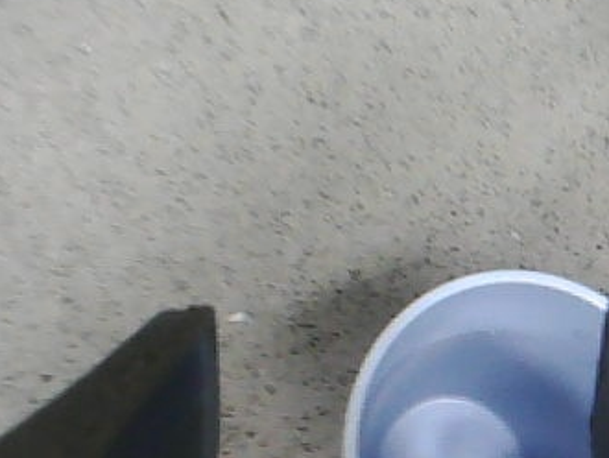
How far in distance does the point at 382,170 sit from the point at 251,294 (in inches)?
2.48

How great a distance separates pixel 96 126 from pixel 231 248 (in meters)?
0.064

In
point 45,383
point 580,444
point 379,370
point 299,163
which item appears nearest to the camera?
point 379,370

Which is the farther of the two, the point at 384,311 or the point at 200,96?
the point at 200,96

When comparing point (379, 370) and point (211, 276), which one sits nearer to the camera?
point (379, 370)

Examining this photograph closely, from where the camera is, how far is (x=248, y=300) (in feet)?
1.008

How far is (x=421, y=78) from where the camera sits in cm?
33.2

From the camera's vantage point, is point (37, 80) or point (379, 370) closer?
point (379, 370)

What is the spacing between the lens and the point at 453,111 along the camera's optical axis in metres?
0.328

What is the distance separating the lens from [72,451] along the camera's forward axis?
84 mm

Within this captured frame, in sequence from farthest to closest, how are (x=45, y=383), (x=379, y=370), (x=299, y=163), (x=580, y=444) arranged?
(x=299, y=163)
(x=45, y=383)
(x=580, y=444)
(x=379, y=370)

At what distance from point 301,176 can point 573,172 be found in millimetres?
99

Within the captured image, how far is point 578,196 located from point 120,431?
0.853 feet

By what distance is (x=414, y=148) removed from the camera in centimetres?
32.4

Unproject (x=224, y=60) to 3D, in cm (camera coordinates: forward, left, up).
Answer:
(33.2, 2.9, 6.2)

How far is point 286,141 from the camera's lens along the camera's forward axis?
1.062 ft

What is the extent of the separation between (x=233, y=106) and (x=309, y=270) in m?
0.066

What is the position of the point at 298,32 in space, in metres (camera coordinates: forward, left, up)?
(0.336, 0.003, 0.073)

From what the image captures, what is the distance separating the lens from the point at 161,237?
1.026ft

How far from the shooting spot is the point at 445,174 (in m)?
0.321

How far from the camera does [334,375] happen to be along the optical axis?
0.987ft

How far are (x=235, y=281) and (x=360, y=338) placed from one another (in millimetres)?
46

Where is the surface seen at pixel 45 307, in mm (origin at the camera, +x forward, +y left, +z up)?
(306, 82, -24)
